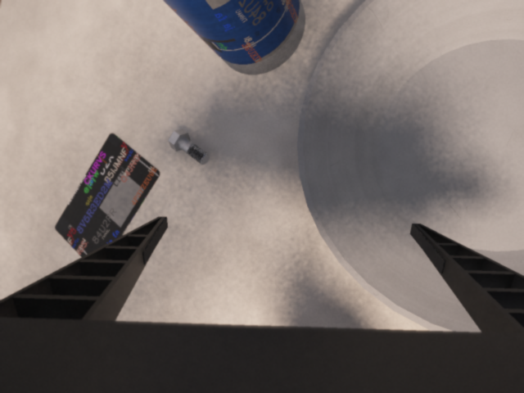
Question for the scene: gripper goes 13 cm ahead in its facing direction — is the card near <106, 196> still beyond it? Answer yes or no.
no
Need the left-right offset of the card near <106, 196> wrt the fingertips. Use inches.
left: 5 in
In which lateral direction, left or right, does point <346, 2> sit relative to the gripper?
right
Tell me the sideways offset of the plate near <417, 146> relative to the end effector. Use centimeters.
right: 7 cm
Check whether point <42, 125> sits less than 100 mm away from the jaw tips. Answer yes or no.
no
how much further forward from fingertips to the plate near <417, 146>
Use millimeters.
40 mm
